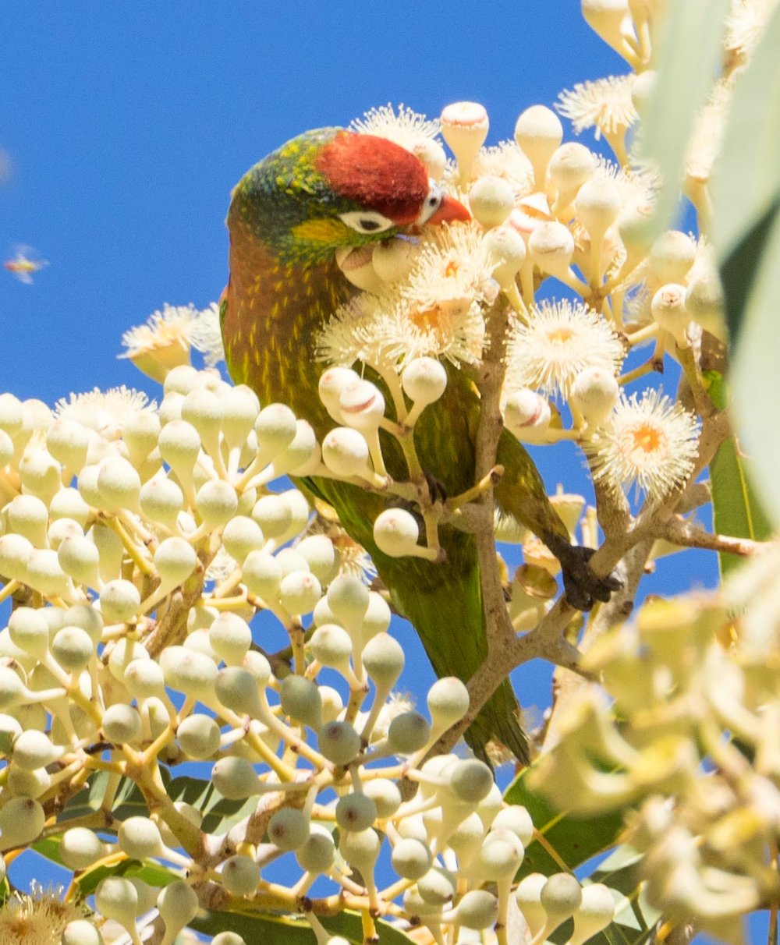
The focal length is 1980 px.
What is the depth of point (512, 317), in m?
0.480
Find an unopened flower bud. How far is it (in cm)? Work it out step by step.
Pixel: (464, 133)
Edges: (464, 102), (465, 182)
Apparent span = sqrt((465 - 464)**2 + (182 - 102)**2) = 80 px
Physical span ~ 2.1 cm
Depth = focal length * physical span / apparent span = 1980 * 2.1 / 80 = 52.0 cm
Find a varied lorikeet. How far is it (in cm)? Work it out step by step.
Pixel: (288, 369)
Edges: (278, 151), (524, 756)
Apparent span = sqrt((524 - 278)**2 + (756 - 151)**2) = 653 px
Physical span ~ 19.9 cm
Depth = focal length * physical span / apparent span = 1980 * 19.9 / 653 = 60.3 cm
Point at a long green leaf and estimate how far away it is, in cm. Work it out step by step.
Pixel: (733, 489)
Edges: (714, 371), (740, 562)
Apparent span = sqrt((740 - 714)**2 + (562 - 371)**2) = 193 px
Physical span ~ 4.8 cm
Depth = focal length * physical span / apparent span = 1980 * 4.8 / 193 = 49.2 cm
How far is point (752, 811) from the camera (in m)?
0.280
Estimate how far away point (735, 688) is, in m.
0.286
